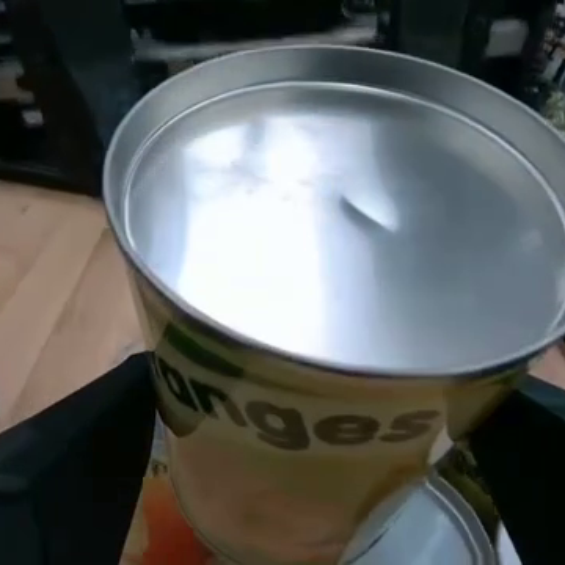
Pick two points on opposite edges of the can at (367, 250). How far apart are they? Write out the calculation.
True span ≈ 8.5 cm
Edges: (319, 46), (420, 476)
Span in pixels = √((420 − 319)² + (476 − 46)²) = 442 px
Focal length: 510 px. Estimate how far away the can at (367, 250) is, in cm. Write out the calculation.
Distance from the camera = focal length × true span ÷ span in pixels = 510 × 8.5 ÷ 442 = 9.8 cm
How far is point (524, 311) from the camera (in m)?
0.080
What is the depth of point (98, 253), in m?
0.521
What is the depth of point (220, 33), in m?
0.165
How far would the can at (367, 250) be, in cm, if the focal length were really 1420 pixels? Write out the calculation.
Distance from the camera = focal length × true span ÷ span in pixels = 1420 × 8.5 ÷ 442 = 27.3 cm
